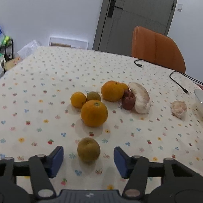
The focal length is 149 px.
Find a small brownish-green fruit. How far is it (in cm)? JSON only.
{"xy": [88, 149], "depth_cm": 15.6}
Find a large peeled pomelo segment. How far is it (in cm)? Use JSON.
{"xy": [141, 97], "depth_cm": 27.0}
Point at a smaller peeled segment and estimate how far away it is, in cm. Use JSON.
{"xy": [178, 108], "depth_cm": 28.4}
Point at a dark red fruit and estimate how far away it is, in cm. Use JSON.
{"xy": [128, 102], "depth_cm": 25.8}
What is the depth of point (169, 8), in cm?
126.8
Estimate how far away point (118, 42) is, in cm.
157.9
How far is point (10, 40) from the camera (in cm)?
142.3
